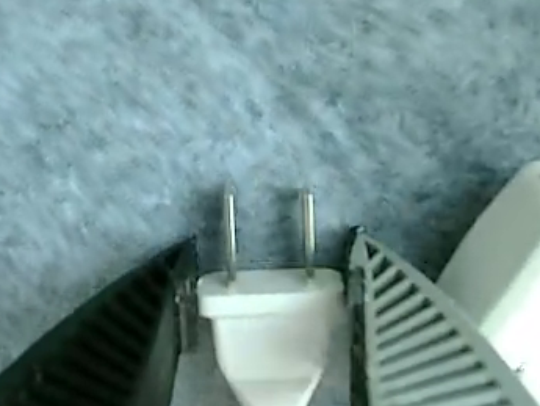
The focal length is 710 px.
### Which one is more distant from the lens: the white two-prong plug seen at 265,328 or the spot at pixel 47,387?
the white two-prong plug seen at 265,328

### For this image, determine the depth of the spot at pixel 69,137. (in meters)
0.13m

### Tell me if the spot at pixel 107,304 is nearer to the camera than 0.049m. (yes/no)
no

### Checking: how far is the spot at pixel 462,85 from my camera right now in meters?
0.14m

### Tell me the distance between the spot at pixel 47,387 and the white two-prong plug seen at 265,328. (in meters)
0.05m

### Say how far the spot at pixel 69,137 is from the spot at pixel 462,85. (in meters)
0.08m

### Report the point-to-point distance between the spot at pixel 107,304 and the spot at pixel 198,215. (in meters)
0.03m

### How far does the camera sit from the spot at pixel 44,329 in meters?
0.14m

